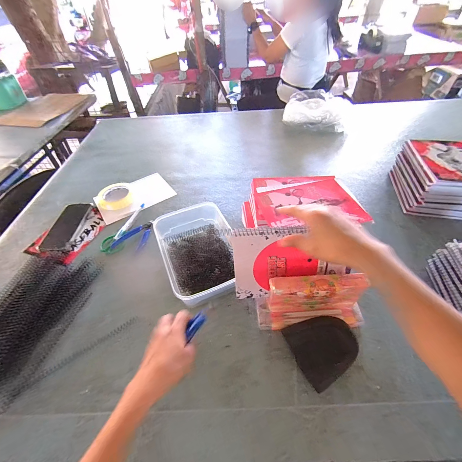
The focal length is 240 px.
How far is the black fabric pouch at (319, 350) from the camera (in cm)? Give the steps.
Opposite edges: (293, 324), (326, 389)
True size ≈ 12.2 cm
Size in the image = √((326 − 293)² + (389 − 324)²) = 73 px
Distance from the camera = focal length × true size ÷ size in the image = 240 × 12.2 ÷ 73 = 40.1 cm
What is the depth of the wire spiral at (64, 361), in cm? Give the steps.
Opposite edges: (2, 403), (133, 318)
True size ≈ 27.7 cm
Size in the image = √((133 − 2)² + (403 − 318)²) = 156 px
Distance from the camera = focal length × true size ÷ size in the image = 240 × 27.7 ÷ 156 = 42.6 cm
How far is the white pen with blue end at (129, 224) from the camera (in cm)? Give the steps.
Opposite edges: (144, 204), (114, 239)
True size ≈ 12.7 cm
Size in the image = √((144 − 114)² + (239 − 204)²) = 46 px
Distance from the camera = focal length × true size ÷ size in the image = 240 × 12.7 ÷ 46 = 66.3 cm
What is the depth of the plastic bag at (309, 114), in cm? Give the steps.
Opposite edges: (284, 109), (342, 114)
True size ≈ 26.1 cm
Size in the image = √((342 − 284)² + (114 − 109)²) = 58 px
Distance from the camera = focal length × true size ÷ size in the image = 240 × 26.1 ÷ 58 = 108.0 cm
